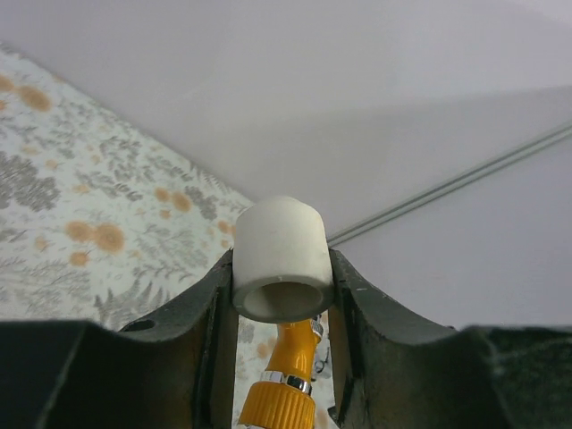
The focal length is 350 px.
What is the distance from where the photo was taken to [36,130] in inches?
18.22

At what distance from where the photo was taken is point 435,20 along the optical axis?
21.85 inches

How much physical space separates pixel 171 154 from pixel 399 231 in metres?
0.632

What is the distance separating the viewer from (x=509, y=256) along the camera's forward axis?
794 mm

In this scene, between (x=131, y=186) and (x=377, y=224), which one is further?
(x=377, y=224)

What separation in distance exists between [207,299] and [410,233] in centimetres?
92.7

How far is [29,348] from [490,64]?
30.76 inches

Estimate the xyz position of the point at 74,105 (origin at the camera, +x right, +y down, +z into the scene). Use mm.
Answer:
(-334, -170, 534)

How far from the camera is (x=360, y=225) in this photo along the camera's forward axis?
1.031 metres

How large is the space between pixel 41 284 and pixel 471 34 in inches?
28.55

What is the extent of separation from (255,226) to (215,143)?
60.3 cm

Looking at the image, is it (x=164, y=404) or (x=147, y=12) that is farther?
(x=147, y=12)

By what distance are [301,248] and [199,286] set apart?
0.118 feet

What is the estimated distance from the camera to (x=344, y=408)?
0.099 m

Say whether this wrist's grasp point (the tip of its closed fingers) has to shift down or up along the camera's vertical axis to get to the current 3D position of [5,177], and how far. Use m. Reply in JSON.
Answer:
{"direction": "up", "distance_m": 0.064}

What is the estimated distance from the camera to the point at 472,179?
90.1 centimetres

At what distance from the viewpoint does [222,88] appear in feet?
1.957

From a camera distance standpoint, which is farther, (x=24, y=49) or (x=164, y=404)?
(x=24, y=49)

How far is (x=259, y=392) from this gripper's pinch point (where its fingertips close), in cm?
8.2

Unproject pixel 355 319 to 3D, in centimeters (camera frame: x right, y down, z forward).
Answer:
(1.6, 2.6, 8.7)

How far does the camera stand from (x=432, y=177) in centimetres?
90.1

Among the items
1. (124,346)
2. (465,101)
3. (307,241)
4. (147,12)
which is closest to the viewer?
(124,346)

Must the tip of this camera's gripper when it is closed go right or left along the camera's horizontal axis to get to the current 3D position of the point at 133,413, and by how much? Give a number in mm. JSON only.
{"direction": "left", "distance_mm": 20}

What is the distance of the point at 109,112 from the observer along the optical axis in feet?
1.928

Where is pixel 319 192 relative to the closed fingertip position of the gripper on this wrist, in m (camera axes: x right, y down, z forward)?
(0.072, -0.077, 0.731)

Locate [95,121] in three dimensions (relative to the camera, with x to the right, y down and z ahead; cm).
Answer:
(-31.2, -14.9, 55.2)

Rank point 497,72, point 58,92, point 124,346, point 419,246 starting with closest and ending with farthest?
point 124,346, point 58,92, point 497,72, point 419,246
